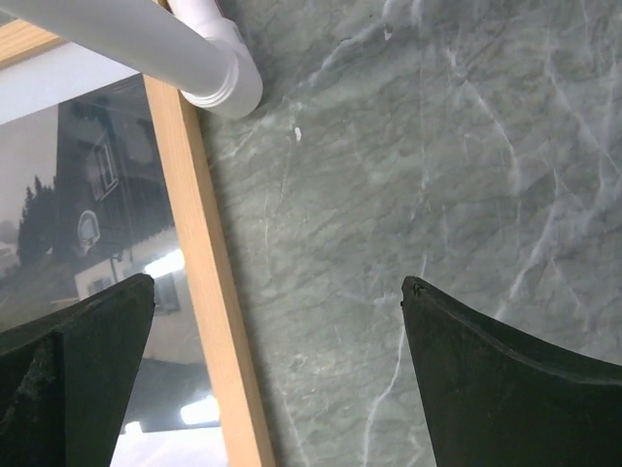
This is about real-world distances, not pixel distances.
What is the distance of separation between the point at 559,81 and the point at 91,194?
0.28m

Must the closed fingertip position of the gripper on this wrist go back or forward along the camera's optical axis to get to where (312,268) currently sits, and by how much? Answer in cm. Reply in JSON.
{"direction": "forward", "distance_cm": 9.9}

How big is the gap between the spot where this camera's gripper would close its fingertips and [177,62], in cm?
9.7

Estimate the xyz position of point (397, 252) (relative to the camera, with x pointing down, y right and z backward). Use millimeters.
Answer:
(11, 48, -238)

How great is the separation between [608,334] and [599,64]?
134 millimetres

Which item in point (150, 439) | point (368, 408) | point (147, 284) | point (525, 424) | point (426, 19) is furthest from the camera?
point (150, 439)

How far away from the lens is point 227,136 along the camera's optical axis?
0.25m

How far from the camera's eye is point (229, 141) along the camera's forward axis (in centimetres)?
25.3

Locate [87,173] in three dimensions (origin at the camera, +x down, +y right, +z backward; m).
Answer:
(-0.039, -0.146, -0.267)

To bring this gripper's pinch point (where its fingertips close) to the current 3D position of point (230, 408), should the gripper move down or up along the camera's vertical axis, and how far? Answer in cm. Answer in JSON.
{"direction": "down", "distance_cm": 8.4}

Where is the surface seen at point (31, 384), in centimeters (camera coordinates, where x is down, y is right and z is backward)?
(2.9, -5.3, -7.8)

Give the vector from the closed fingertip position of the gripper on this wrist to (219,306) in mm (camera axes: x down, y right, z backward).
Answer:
(24, -41, -92)

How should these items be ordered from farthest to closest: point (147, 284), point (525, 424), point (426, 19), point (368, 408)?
point (368, 408)
point (426, 19)
point (147, 284)
point (525, 424)

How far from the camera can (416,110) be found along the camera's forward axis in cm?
23.0

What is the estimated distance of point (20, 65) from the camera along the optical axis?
27.4cm

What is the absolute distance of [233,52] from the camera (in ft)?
0.66

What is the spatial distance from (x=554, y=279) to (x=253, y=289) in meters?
0.17

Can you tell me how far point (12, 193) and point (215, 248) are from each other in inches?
6.54

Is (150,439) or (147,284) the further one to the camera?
(150,439)

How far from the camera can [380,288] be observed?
0.791 ft

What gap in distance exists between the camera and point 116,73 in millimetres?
257

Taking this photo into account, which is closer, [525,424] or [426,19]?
[525,424]

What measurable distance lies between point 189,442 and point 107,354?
185 mm

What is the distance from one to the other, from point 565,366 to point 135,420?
27.6 cm

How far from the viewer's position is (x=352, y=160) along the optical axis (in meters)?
0.24

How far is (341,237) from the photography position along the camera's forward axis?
0.799 feet

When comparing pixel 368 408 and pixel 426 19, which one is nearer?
pixel 426 19
